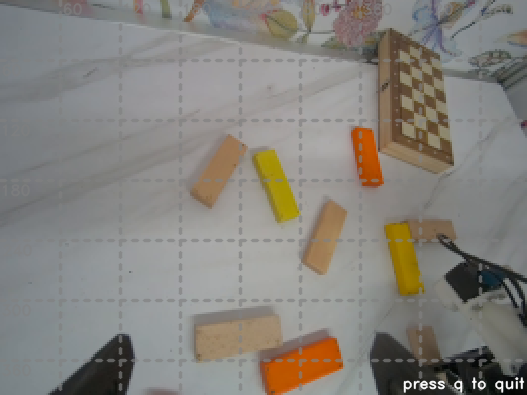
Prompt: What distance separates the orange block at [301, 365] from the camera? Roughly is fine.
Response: about 259 mm

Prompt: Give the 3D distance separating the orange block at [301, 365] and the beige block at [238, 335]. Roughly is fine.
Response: about 73 mm

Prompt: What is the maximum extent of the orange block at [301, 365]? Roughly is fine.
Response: about 89 mm

